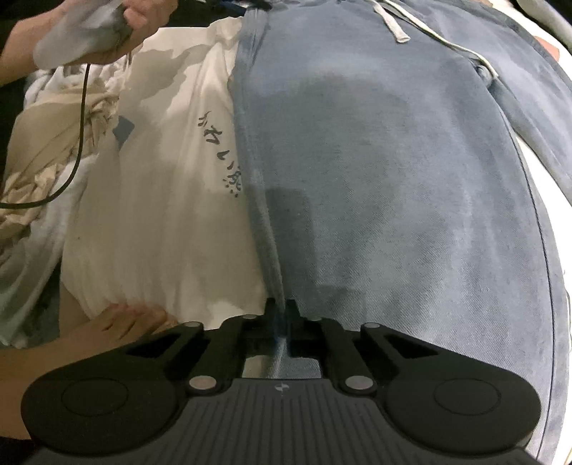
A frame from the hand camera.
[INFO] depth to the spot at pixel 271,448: 37 millimeters
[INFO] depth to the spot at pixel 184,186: 201 millimeters
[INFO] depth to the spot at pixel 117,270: 188 millimeters
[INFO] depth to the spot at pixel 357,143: 186 millimeters
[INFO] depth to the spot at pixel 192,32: 307 millimeters
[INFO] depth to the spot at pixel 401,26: 238 millimeters
